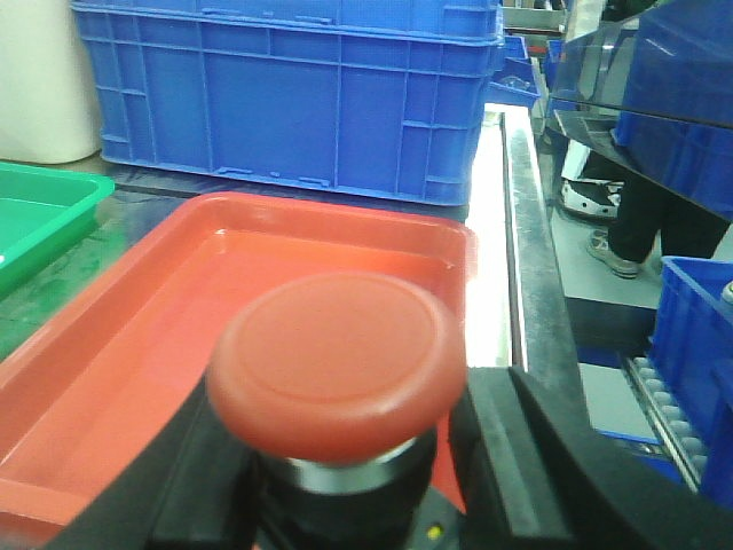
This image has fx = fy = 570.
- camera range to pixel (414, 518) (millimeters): 96
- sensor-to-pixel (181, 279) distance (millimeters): 446
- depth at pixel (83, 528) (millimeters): 70
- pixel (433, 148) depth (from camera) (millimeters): 546
